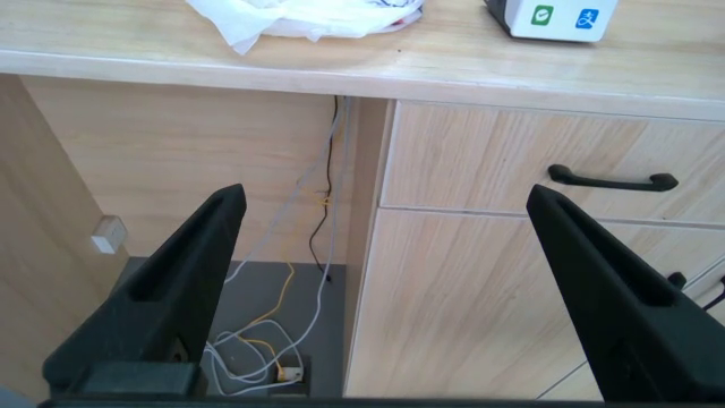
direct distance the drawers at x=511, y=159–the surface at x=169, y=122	33 inches.
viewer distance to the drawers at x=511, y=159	14 inches.
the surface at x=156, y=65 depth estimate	11 inches.
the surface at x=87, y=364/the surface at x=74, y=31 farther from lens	The surface at x=74, y=31.
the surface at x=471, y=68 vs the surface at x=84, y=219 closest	The surface at x=471, y=68.
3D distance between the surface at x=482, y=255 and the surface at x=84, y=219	43 inches.
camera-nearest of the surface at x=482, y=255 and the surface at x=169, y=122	The surface at x=482, y=255.
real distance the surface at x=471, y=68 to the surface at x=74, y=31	13 inches.
